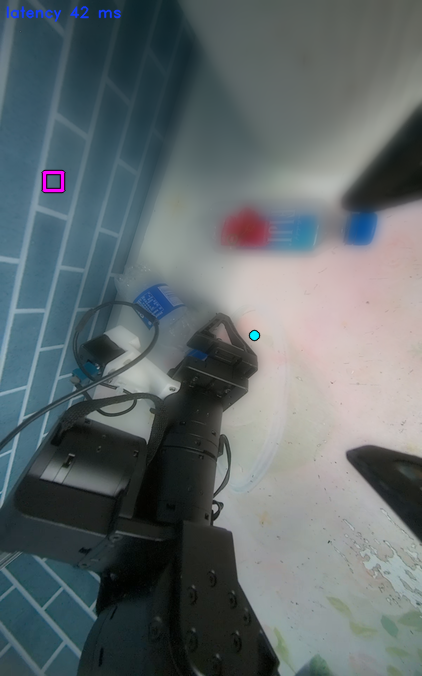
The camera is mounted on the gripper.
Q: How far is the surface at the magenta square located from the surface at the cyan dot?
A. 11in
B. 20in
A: A
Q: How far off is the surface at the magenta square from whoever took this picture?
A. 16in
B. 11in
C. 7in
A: B
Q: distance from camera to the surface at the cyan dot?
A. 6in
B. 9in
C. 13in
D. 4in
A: C
